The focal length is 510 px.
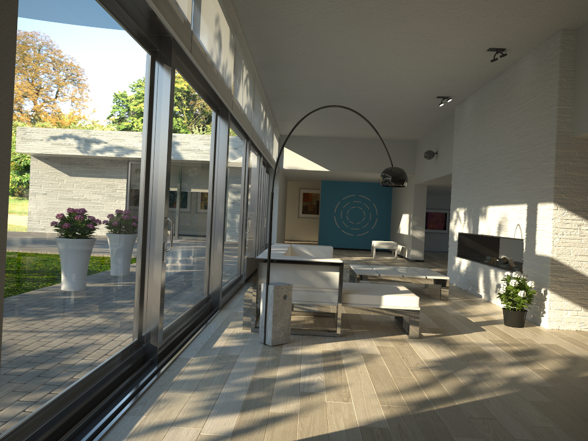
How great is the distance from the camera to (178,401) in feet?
9.01

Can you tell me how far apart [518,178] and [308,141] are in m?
7.43

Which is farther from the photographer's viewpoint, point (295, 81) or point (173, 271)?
point (295, 81)

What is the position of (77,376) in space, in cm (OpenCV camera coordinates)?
(-107, 81, 252)

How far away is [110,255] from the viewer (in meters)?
2.88

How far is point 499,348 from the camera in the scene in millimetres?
4272

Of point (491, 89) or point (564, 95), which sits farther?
point (491, 89)

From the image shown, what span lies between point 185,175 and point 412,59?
3637 millimetres

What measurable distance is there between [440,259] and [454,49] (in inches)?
352

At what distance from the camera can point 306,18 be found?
17.1ft

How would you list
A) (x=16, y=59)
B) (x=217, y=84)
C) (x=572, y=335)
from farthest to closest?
(x=572, y=335) → (x=217, y=84) → (x=16, y=59)

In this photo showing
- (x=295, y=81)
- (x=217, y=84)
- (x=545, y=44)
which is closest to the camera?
(x=217, y=84)

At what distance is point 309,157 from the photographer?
13.0 meters

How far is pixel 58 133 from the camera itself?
2226 millimetres

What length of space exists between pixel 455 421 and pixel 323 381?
0.85 m

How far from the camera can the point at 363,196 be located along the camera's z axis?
16338 mm

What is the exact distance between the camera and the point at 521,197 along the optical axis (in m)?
5.95

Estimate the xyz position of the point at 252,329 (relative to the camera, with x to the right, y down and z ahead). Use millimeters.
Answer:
(-355, 1002, 4400)

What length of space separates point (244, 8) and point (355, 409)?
12.9 feet

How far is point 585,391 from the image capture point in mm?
3232

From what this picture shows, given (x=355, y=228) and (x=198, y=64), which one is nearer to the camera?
(x=198, y=64)

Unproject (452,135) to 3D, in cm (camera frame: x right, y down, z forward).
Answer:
(298, -147, 956)

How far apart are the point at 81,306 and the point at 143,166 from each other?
1.14 meters
